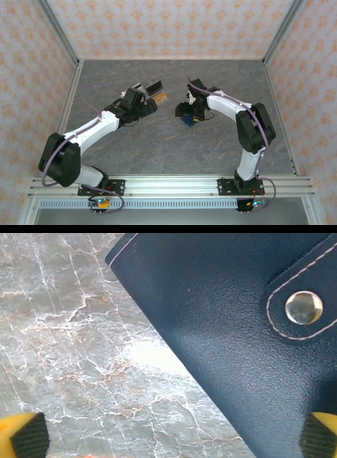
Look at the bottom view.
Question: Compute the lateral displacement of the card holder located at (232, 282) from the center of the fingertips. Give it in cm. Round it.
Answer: My estimate is 2 cm right.

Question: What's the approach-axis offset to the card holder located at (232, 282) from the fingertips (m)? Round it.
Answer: 0.02 m along the approach axis.

